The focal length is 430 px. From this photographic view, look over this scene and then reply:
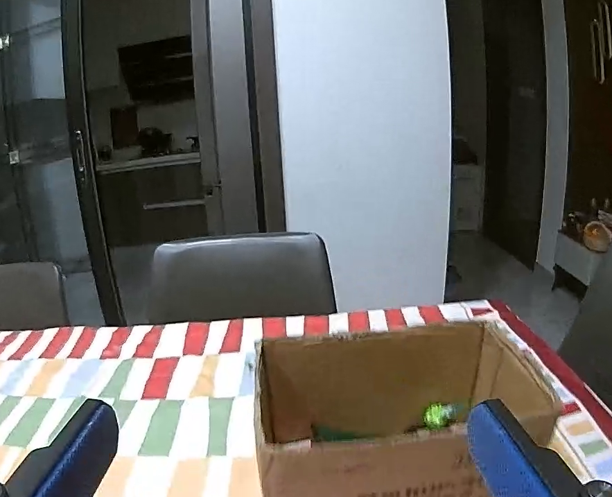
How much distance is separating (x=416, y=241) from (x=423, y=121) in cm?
43.6

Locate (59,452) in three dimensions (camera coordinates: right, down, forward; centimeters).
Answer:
(-5.8, 4.7, 8.0)

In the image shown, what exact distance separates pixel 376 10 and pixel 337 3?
0.131 m

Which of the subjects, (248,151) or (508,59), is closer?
(248,151)

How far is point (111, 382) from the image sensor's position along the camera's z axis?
56.3 cm

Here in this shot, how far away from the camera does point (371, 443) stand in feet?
0.827

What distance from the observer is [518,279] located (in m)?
2.625

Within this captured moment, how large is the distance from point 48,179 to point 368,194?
1.264 m

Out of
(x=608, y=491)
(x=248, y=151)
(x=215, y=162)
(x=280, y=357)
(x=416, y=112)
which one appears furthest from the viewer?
(x=215, y=162)

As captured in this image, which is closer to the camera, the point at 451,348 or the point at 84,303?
the point at 451,348

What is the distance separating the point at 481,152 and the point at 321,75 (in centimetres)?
262.2

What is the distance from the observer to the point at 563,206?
2.306 meters

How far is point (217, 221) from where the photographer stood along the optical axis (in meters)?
1.753

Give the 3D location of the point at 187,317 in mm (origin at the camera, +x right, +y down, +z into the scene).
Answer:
(-239, 137, 830)

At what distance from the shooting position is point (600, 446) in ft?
1.238

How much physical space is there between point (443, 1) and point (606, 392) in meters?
1.295

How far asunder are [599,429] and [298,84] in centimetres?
126.3

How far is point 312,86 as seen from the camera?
4.390ft

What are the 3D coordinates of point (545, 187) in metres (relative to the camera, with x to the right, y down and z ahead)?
(1.608, -0.435, 2.534)

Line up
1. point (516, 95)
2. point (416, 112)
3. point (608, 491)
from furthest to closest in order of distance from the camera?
point (516, 95) > point (416, 112) > point (608, 491)

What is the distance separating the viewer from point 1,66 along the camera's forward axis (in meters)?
1.315

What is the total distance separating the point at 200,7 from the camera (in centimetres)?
146.3

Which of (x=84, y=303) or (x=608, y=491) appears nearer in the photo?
(x=608, y=491)
